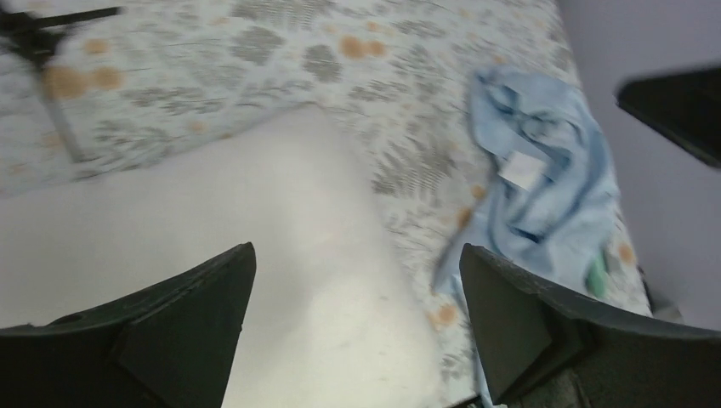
- How much farther than the point at (x=477, y=285) is the point at (x=45, y=258) from the camera? (Unit: cm) No need to be exact.
- 15 centimetres.
- I need the depth offset of the point at (x=690, y=294) relative to the point at (x=217, y=284), please. (Unit: cm) No need to be exact.
- 58 centimetres.
- What distance separates the point at (x=164, y=240) from the camera? (Unit: cm) No need to be exact.
- 30 centimetres.
- Quick sanity check: the point at (x=365, y=31) more than 80 centimetres out from the camera?
- No.
- Less than 120 centimetres from the camera: is that where the point at (x=533, y=134) is?
- Yes.
- How distant is the point at (x=45, y=258) from the point at (x=365, y=31)? (Unit: cm) No need to be exact.
- 49 centimetres.
